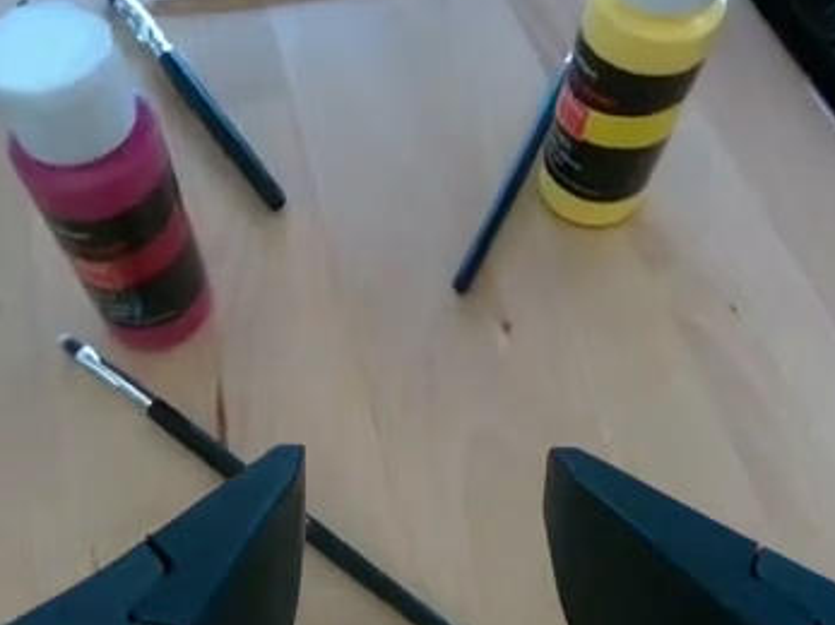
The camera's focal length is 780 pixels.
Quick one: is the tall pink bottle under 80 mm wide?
yes
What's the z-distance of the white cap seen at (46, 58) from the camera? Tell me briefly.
152 mm, roughly.
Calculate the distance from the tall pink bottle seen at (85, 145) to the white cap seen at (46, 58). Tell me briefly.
Best guess: 18 mm.
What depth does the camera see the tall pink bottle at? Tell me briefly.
162 mm, roughly.
